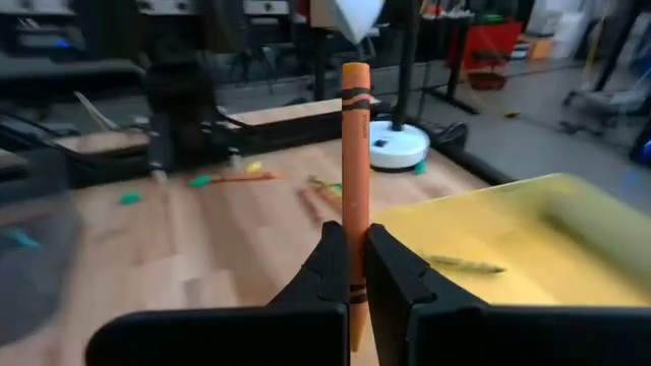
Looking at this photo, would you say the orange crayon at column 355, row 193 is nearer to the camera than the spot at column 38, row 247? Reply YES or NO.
YES
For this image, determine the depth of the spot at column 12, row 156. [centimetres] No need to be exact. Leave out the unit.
36
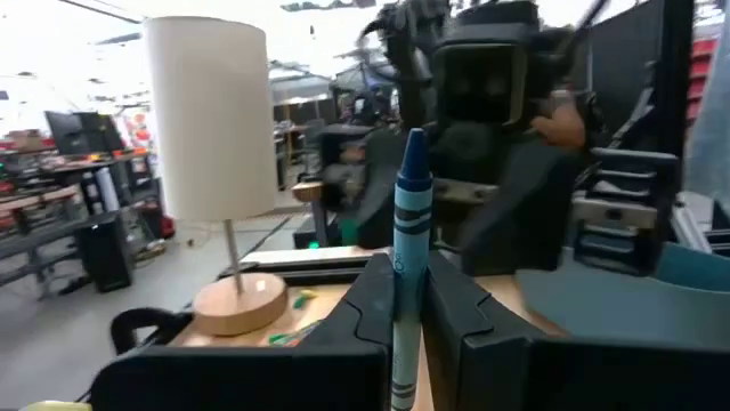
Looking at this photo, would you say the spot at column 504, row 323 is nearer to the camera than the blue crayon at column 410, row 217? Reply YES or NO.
YES
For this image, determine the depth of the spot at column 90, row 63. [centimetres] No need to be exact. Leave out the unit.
472
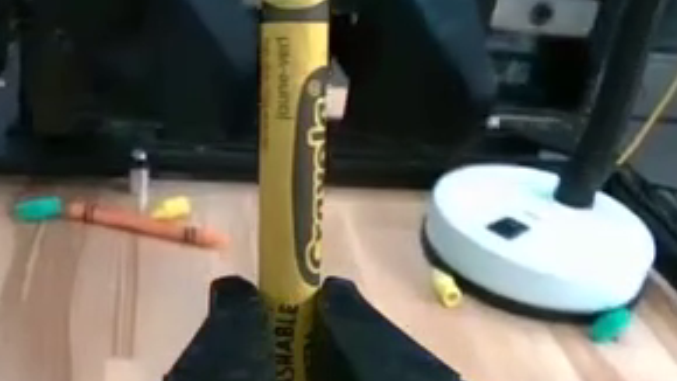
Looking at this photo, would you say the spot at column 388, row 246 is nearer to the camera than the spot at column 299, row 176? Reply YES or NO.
NO
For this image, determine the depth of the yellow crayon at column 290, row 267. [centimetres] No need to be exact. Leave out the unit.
10
